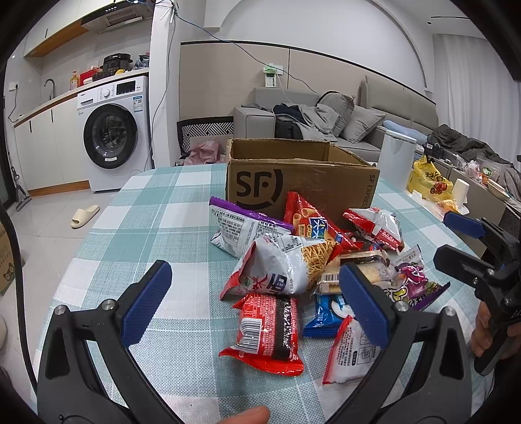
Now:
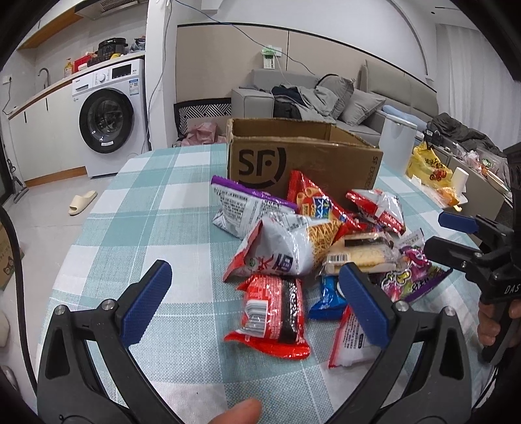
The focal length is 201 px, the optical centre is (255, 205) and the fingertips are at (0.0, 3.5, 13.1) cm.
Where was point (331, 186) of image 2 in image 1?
[328, 206]
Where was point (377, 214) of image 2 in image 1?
[374, 232]
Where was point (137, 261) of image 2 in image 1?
[137, 276]
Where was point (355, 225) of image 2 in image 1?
[350, 245]
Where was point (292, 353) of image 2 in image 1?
[285, 369]
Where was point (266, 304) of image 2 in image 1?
[260, 322]
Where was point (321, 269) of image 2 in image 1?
[316, 288]
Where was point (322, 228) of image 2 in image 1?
[317, 249]
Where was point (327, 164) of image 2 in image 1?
[324, 184]
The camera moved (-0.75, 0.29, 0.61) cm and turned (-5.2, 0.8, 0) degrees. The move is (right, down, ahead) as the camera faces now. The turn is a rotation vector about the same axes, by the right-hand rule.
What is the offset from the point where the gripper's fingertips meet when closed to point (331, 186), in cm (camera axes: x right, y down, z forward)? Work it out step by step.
In image 1: (328, 206)
Lens distortion: small
Without the rotation = (328, 206) rotated by (5.2, -0.8, 0) degrees = (325, 188)
Parallax in x = 325 - 331 = -6 px, too small to triangulate
Depth ≈ 29.4 cm
Right of the camera ≈ 11.8 cm
Down from the camera ≈ -2.9 cm
Offset = (right, down, depth) - fingertips = (11.8, -2.9, 29.4) - (0.0, 3.5, 13.1) = (11.8, -6.4, 16.3) cm
Between the fingers? no
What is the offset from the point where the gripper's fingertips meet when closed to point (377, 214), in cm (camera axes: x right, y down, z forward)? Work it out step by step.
In image 1: (374, 232)
Lens distortion: too large to triangulate
Depth ≈ 26.9 cm
Right of the camera ≈ 19.0 cm
Down from the camera ≈ 1.5 cm
Offset = (right, down, depth) - fingertips = (19.0, 1.5, 26.9) - (0.0, 3.5, 13.1) = (19.0, -2.0, 13.8) cm
Between the fingers? no
